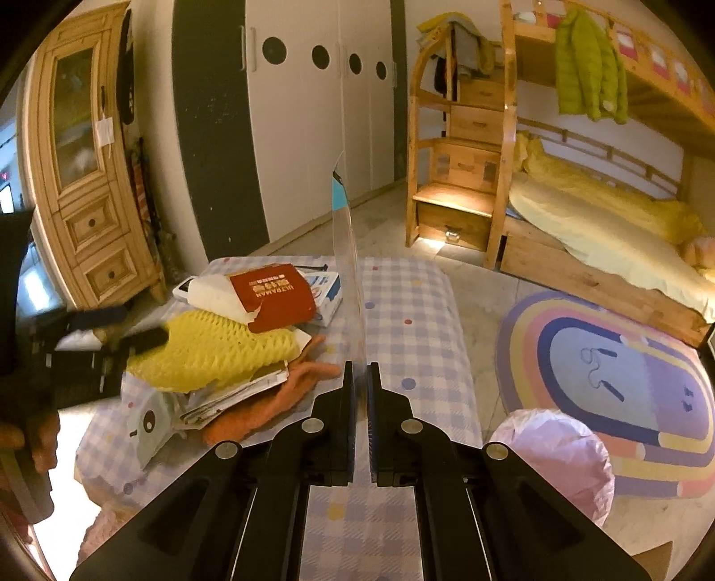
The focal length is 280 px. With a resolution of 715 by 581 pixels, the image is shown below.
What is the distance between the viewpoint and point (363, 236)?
1.590m

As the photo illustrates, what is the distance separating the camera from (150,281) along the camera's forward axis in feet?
3.310

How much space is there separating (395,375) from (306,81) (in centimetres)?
160.5

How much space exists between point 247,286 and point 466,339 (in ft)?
2.633

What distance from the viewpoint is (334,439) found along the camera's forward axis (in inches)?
3.00

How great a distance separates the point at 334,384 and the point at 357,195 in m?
1.955

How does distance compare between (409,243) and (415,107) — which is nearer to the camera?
(415,107)

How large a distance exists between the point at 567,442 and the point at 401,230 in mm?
1470

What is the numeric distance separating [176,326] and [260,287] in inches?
3.98

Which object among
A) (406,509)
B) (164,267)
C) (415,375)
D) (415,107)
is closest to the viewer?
(406,509)

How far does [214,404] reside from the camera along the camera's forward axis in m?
0.210

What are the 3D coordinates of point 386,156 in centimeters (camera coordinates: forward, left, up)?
(215.6, -22.5, 128.9)

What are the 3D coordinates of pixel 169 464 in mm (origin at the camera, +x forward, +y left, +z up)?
(189, 190, -158)

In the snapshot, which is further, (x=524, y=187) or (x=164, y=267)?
(x=164, y=267)

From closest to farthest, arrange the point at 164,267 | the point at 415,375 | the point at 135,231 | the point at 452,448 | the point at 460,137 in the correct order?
the point at 452,448
the point at 415,375
the point at 135,231
the point at 164,267
the point at 460,137

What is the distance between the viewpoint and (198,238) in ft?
3.457

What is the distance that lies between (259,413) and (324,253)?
126.7 cm

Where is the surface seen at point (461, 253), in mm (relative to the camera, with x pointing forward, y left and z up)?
(1381, -535, 269)

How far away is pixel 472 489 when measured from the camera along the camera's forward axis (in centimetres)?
6.2

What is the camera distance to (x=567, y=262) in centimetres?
98.6

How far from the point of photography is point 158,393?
228 millimetres

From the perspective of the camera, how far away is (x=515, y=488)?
0.164 ft

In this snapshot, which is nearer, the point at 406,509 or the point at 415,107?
the point at 406,509
